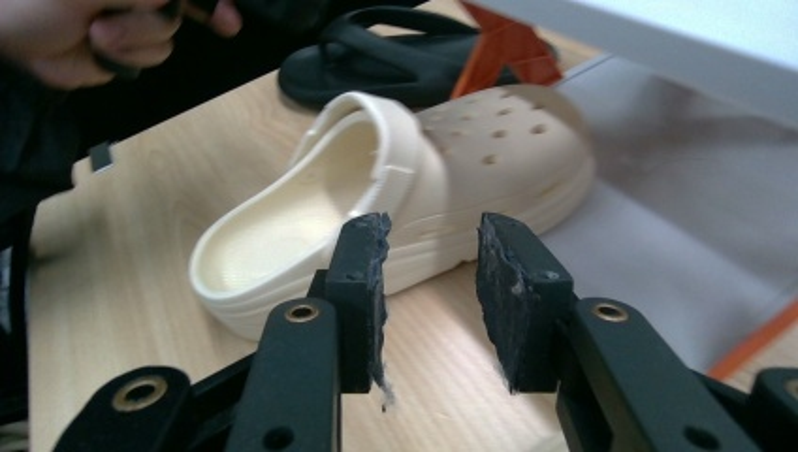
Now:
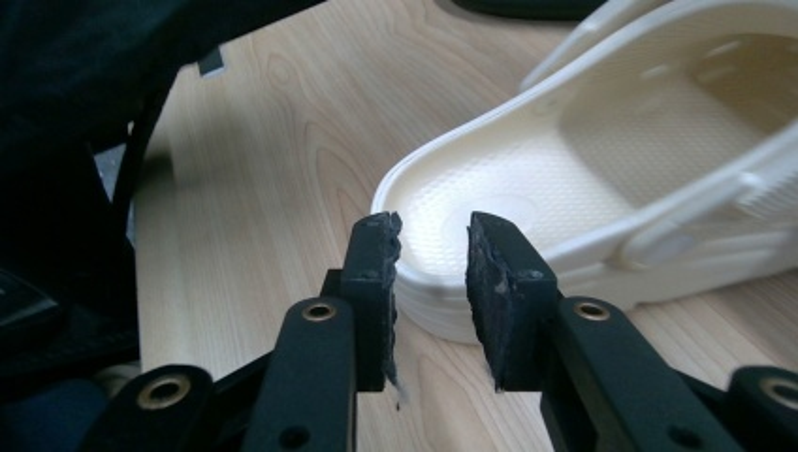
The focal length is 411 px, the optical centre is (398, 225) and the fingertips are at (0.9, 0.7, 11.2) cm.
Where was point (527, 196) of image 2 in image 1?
[303, 237]
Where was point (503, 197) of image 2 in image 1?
[287, 240]
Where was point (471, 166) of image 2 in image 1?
[267, 222]
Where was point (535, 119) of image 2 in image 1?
[304, 187]
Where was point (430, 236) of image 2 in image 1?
[236, 271]
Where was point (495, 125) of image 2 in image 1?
[277, 192]
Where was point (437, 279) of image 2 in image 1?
[245, 298]
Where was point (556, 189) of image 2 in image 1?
[322, 230]
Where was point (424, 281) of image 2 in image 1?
[239, 299]
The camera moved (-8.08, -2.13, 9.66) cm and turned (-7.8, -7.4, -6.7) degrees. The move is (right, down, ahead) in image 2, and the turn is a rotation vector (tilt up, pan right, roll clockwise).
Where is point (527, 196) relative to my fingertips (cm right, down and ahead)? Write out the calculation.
Match in image 1: (303, 237)
Lens distortion: small
With the camera's turn undone = (303, 237) rotated by (7.8, 7.4, 6.7) degrees = (360, 173)
Disparity in x = 360 - 527 = -167 px
Pixels from centre = 360 - 398 = -38 px
Depth = (focal length * move right - pixels from centre * move ahead) / disparity = (411 * (-8.08) - (-38) * 9.66) / (-167) = (-3320.88 - (-367.08)) / (-167) = -2953.8 / (-167) = 17.7 cm
Right of the camera = (x - centre x) * depth / focal length = (527 - 398) * 17.7 / 411 = 5.6 cm
Down from the camera = (y - centre y) * depth / focal length = (196 - 225) * 17.7 / 411 = -1.2 cm
Offset = (right, down, depth) - fingertips = (5.6, -1.2, 17.7) - (0.9, 0.7, 11.2) = (4.7, -1.9, 6.5) cm
If I closed now, would that point be between the fingertips? no
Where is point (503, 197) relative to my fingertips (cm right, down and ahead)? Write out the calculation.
Match in image 1: (287, 240)
Lens distortion: small
With the camera's turn undone = (287, 240) rotated by (7.8, 7.4, 6.7) degrees = (344, 175)
Disparity in x = 344 - 503 = -159 px
Pixels from centre = 344 - 398 = -54 px
Depth = (focal length * move right - pixels from centre * move ahead) / disparity = (411 * (-8.08) - (-54) * 9.66) / (-159) = (-3320.88 - (-521.64)) / (-159) = -2799.24 / (-159) = 17.6 cm
Right of the camera = (x - centre x) * depth / focal length = (503 - 398) * 17.6 / 411 = 4.5 cm
Down from the camera = (y - centre y) * depth / focal length = (197 - 225) * 17.6 / 411 = -1.2 cm
Offset = (right, down, depth) - fingertips = (4.5, -1.2, 17.6) - (0.9, 0.7, 11.2) = (3.6, -1.9, 6.4) cm
If I closed now, would that point be between the fingertips? no
